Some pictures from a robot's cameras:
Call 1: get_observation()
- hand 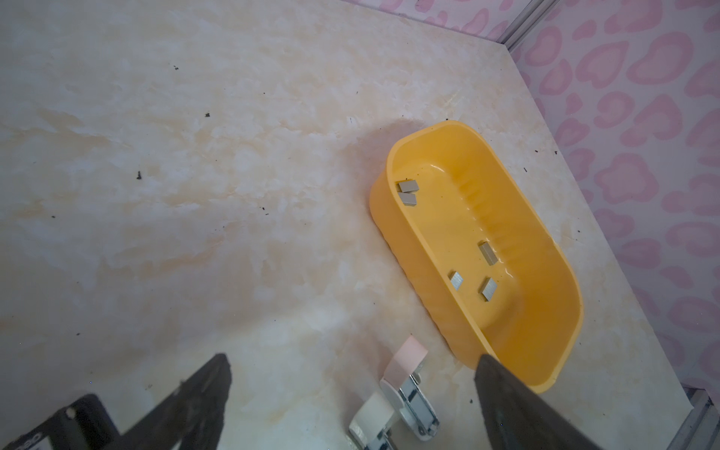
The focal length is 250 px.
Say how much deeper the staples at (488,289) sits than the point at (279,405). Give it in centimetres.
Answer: 10.8 centimetres
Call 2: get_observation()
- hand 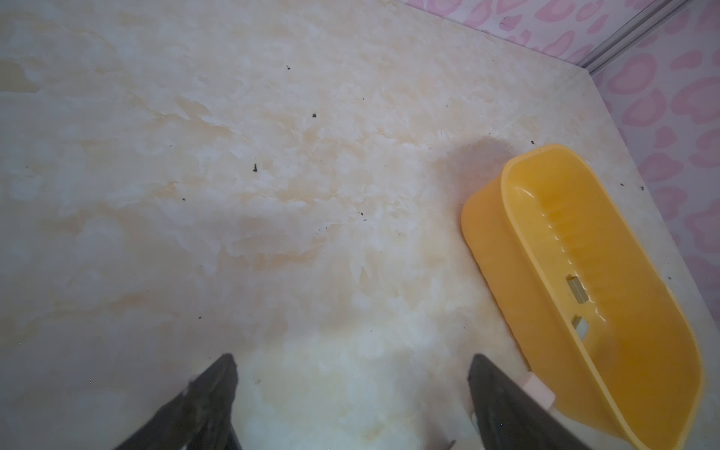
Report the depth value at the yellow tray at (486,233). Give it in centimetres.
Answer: 23.3 centimetres
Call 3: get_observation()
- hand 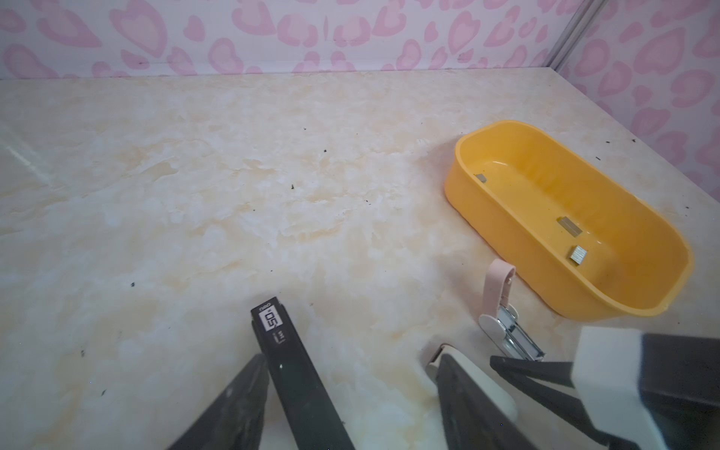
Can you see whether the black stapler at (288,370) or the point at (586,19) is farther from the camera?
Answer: the point at (586,19)
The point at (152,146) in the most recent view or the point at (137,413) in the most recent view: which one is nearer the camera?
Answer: the point at (137,413) in the most recent view
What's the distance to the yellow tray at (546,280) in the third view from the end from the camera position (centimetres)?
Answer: 29.4 centimetres
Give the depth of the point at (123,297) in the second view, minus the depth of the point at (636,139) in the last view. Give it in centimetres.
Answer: -33.7 centimetres
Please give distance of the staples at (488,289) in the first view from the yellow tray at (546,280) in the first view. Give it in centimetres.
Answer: 6.5 centimetres
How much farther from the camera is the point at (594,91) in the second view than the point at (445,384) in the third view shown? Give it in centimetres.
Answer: 43.6 centimetres
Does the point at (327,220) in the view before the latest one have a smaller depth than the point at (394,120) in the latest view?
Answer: yes
